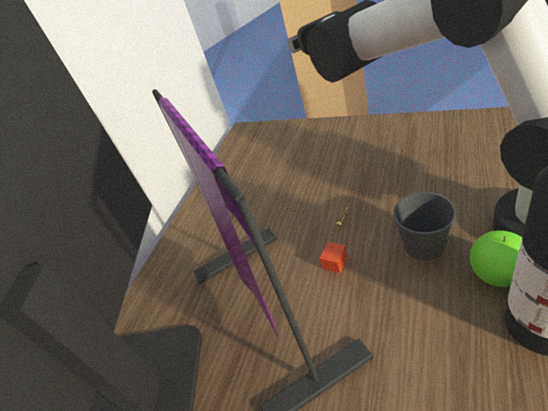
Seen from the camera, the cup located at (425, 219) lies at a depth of six hundred forty-nine millimetres.
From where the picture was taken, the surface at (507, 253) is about five hundred twenty millimetres away.
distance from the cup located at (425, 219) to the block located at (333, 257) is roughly one hundred sixty-two millimetres
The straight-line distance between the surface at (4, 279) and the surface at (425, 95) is two thousand five hundred forty-one millimetres.
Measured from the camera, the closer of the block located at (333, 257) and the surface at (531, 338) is the surface at (531, 338).
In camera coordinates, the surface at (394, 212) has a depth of six hundred eleven millimetres.
